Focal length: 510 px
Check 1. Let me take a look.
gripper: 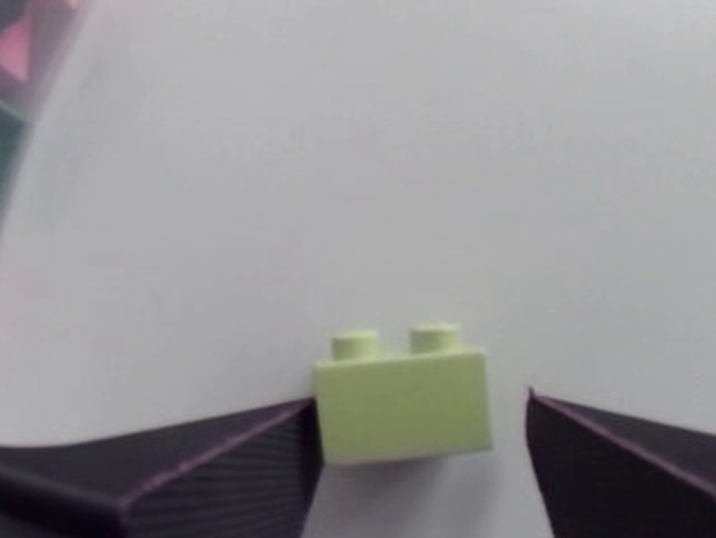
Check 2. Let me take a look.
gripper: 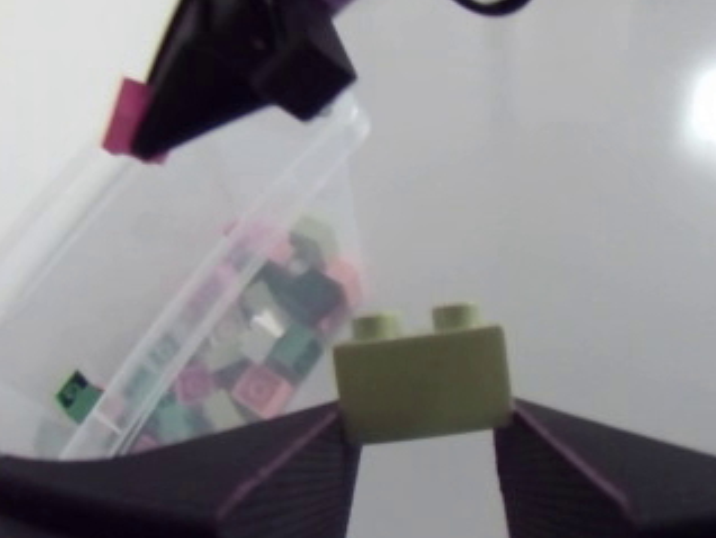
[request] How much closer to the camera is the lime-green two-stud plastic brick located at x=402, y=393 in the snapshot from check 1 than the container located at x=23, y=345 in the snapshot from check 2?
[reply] 17.5 cm
